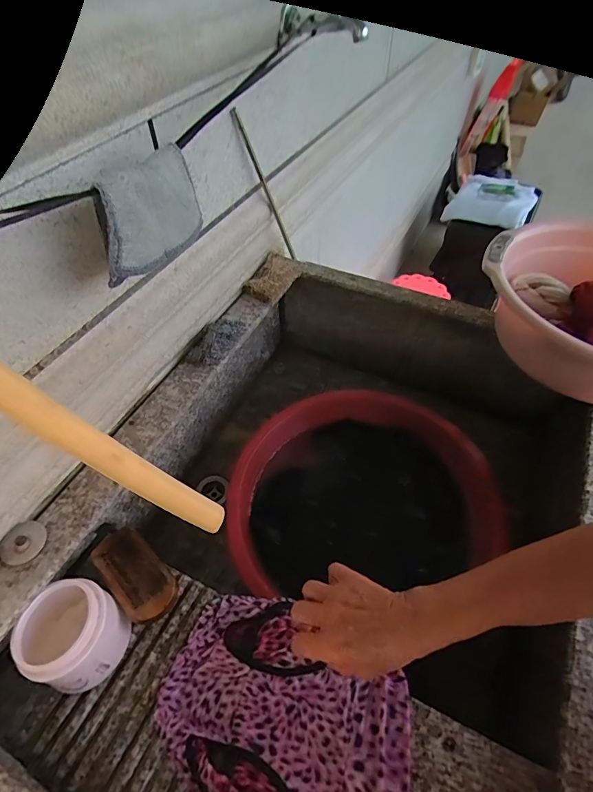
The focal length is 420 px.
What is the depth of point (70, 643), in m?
0.413
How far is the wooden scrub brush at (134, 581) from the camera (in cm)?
51.0
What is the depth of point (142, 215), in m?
0.394
